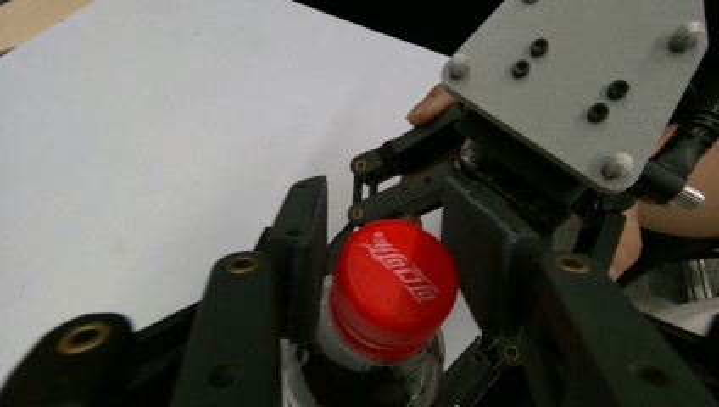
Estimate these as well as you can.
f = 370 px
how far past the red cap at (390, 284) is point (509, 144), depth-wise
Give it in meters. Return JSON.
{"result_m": 0.035}
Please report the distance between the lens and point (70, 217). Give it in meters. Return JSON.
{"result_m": 0.271}
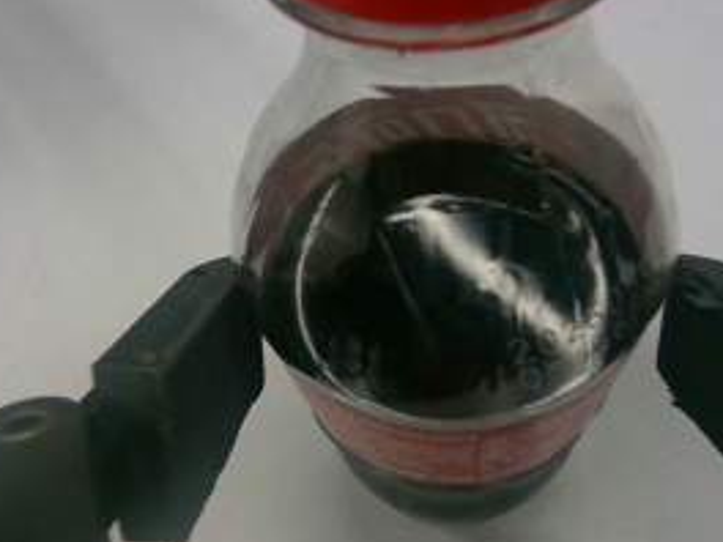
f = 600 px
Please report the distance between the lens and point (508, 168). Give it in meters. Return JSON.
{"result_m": 0.067}
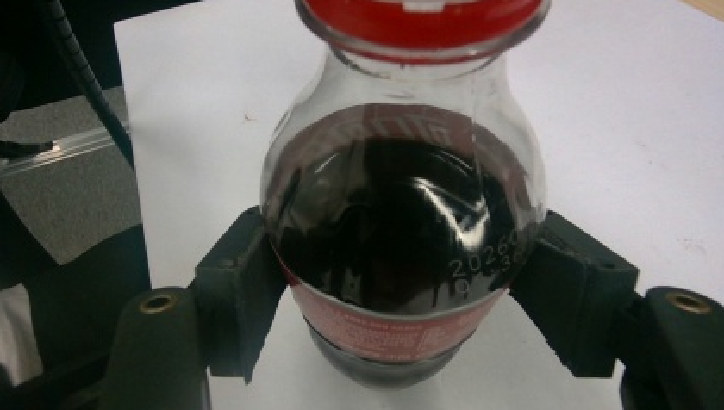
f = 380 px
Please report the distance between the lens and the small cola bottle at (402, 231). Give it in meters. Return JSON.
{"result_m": 0.068}
